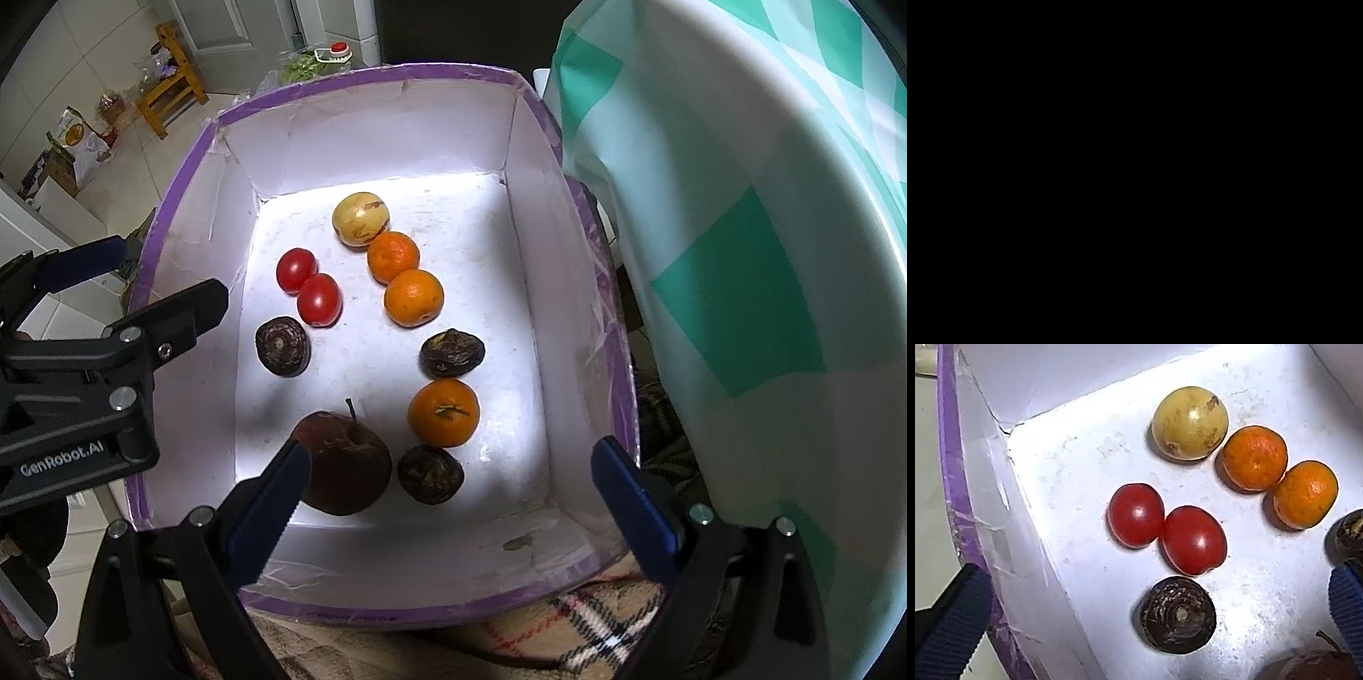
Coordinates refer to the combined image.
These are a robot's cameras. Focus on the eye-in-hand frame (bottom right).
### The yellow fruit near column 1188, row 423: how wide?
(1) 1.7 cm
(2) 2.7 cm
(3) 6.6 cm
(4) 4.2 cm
4

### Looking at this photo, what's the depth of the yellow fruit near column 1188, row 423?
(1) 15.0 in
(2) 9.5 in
2

